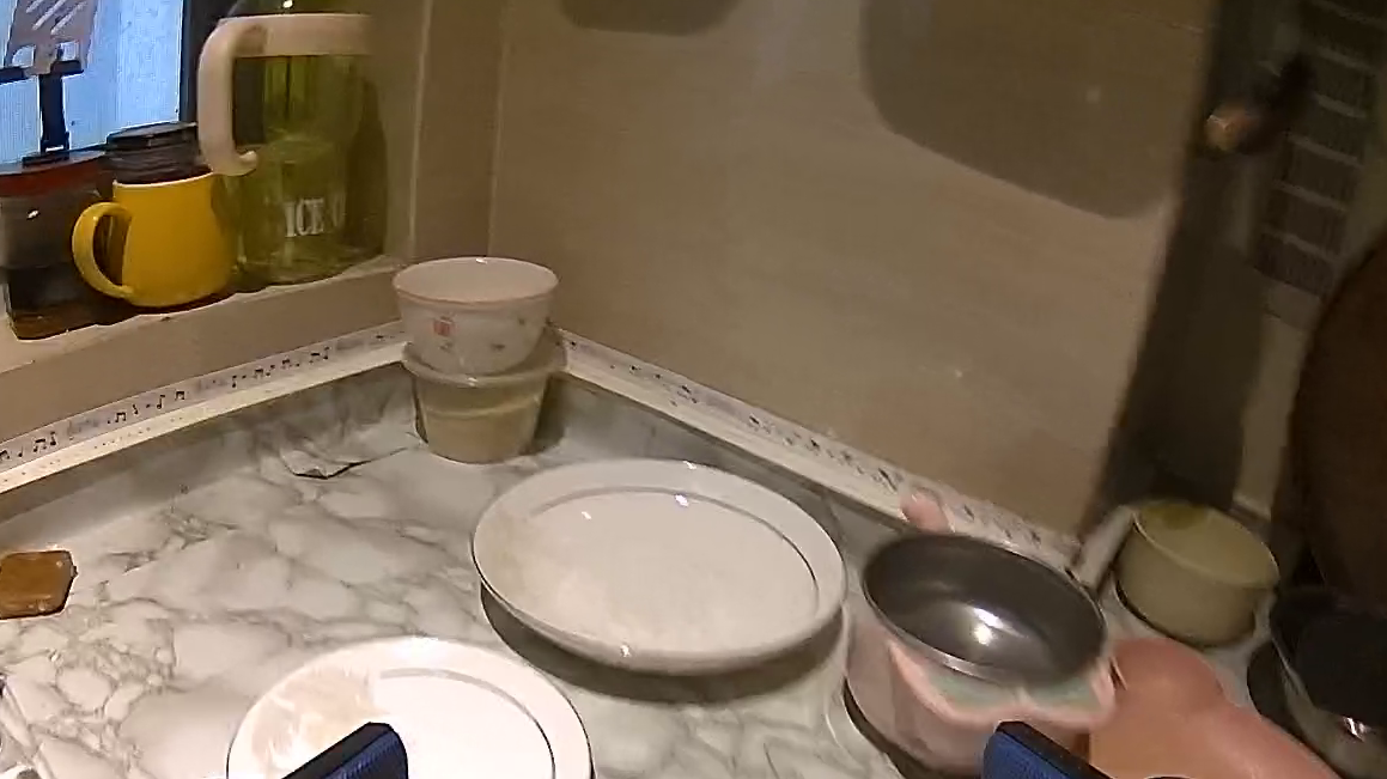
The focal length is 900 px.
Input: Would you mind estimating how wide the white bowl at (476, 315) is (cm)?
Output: 10 centimetres
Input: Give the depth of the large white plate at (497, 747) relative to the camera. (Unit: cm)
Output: 38 centimetres
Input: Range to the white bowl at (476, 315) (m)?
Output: 0.55 metres
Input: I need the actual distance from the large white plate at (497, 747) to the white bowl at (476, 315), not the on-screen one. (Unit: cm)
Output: 29 centimetres
